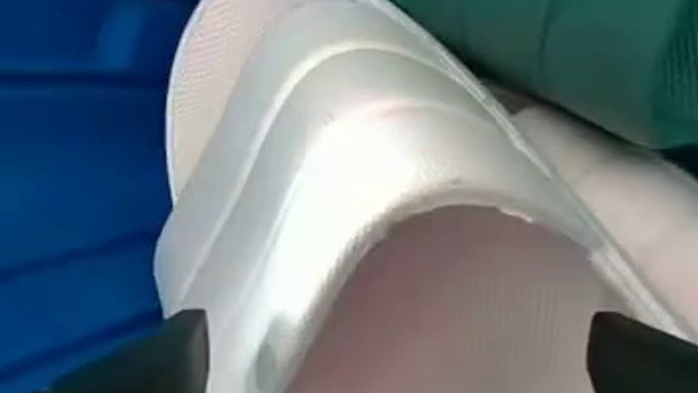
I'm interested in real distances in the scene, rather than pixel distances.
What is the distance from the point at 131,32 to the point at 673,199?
0.153m

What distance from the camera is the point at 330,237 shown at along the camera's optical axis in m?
0.117

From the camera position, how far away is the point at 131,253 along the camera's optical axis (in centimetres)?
20.1

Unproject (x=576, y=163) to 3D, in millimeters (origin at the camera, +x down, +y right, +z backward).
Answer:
(-7, 52, -148)

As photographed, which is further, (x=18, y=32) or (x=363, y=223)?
(x=18, y=32)

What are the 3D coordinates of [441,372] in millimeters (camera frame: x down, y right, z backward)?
(40, 21, -146)

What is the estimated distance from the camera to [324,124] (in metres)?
0.131

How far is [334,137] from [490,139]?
31mm

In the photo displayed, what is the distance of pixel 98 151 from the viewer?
200 millimetres

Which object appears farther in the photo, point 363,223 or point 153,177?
point 153,177

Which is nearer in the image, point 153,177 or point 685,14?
point 685,14

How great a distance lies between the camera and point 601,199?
14.2 cm

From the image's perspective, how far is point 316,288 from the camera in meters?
0.115

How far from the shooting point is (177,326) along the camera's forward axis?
9.6cm

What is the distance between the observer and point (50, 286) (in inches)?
7.00

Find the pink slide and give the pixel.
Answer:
(359, 278)

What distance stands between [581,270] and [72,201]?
0.146m

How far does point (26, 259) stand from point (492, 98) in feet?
0.439
